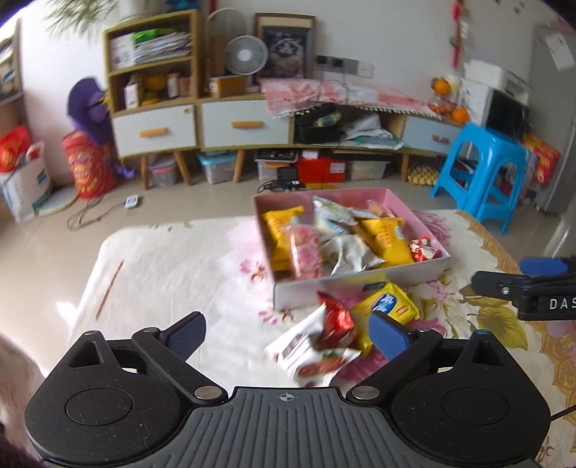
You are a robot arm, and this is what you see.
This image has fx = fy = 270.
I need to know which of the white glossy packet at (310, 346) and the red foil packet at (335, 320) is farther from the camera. the red foil packet
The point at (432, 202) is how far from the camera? 119.3 cm
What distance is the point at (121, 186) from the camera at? 115.7 cm
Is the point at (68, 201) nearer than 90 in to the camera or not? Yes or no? yes
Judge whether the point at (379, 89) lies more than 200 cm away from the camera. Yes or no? no
